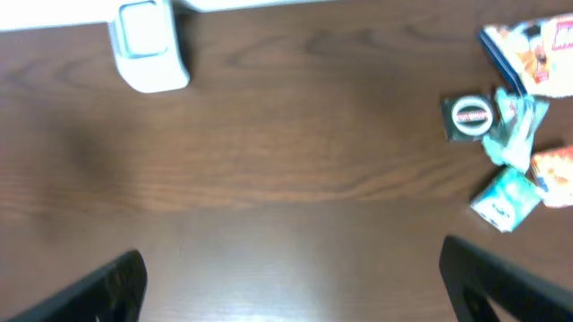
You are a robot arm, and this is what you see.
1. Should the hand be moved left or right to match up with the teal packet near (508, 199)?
right
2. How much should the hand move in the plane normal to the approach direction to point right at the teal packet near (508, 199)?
303 millimetres right / 141 millimetres down
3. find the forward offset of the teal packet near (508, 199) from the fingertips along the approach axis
about 264 millimetres
